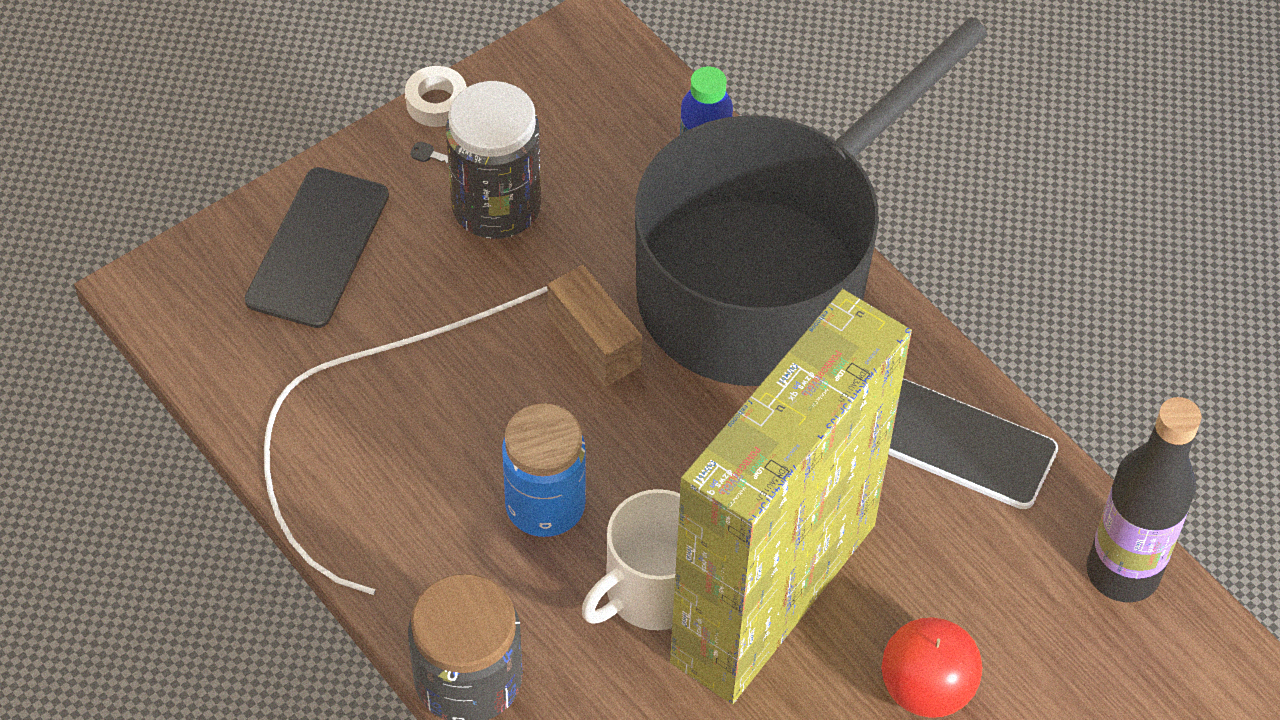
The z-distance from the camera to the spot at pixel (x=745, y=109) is three hundred thirty-four centimetres.
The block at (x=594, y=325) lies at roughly two hundred eight centimetres from the camera.
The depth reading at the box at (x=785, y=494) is one hundred seventy-five centimetres.
